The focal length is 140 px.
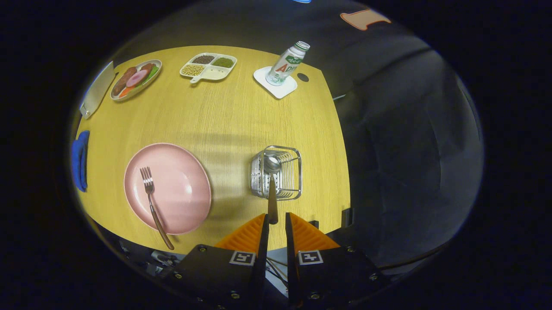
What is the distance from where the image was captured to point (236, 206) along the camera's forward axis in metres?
0.278

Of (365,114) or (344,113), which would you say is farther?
(344,113)

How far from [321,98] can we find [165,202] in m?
0.625

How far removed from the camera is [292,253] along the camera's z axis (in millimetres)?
75

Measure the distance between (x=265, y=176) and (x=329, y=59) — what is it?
70.2cm

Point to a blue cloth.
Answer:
(79, 160)

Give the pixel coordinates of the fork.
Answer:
(149, 186)

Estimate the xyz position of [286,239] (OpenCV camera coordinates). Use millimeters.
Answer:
(18, 229, 305)

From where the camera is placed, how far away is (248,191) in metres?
0.298

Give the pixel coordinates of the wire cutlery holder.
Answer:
[277, 172]

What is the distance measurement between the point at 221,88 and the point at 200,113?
0.113 m

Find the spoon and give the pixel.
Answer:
(272, 190)

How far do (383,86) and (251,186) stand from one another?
0.777m

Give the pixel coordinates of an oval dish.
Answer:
(136,79)

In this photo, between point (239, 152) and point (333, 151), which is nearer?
point (239, 152)

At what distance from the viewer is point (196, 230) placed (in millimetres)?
221

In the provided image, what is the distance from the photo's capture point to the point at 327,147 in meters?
0.443

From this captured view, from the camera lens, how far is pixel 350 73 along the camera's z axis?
0.542m

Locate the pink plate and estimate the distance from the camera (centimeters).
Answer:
(167,188), 21.5 centimeters

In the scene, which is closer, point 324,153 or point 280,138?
point 280,138

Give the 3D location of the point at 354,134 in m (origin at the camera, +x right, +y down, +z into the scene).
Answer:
(0.413, -0.162, 0.689)

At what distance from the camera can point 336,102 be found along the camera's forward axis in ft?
2.487

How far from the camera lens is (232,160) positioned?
299mm
